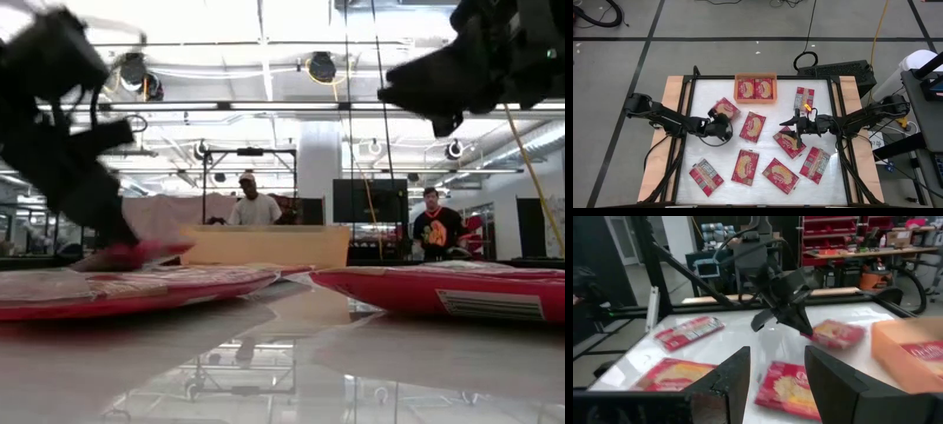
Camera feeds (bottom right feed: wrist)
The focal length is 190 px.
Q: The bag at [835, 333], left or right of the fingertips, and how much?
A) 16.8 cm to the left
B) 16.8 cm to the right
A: B
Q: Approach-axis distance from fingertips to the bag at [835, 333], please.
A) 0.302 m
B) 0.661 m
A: A
